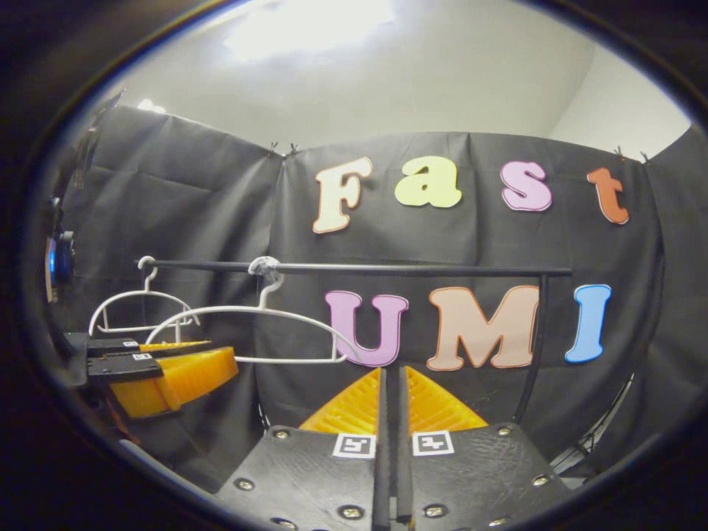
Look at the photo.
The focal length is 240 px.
<question>Give me the range from the camera to point (x=361, y=135). Answer in centimeters.</question>
<answer>112.1</answer>
<question>Point (x=361, y=135) and point (x=536, y=120): distance? Answer in centimeters.</question>
<answer>144.2</answer>
<question>If I'm looking through this camera, how far away is point (x=306, y=109)? Answer in centimeters.</question>
<answer>135.9</answer>
